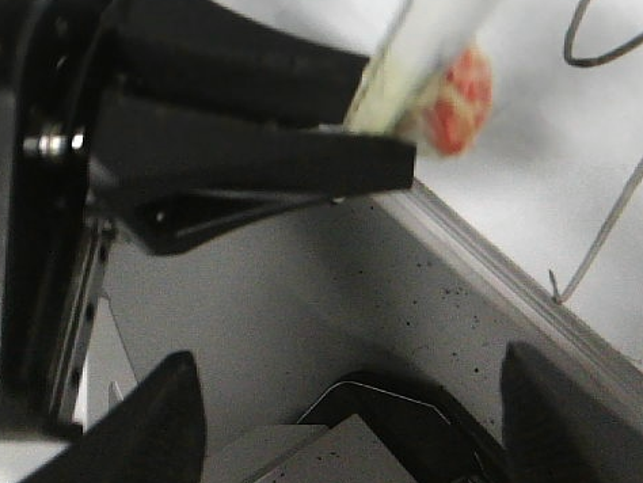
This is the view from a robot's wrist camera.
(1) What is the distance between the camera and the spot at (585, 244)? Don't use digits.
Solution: Twenty centimetres
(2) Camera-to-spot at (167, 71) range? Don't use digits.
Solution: Sixteen centimetres
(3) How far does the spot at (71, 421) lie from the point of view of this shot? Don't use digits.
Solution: Fifteen centimetres
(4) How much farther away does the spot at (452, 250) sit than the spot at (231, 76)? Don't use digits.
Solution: Eight centimetres
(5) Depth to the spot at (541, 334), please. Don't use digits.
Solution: Twenty-two centimetres
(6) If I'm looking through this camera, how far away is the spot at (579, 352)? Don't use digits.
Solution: Twenty-two centimetres
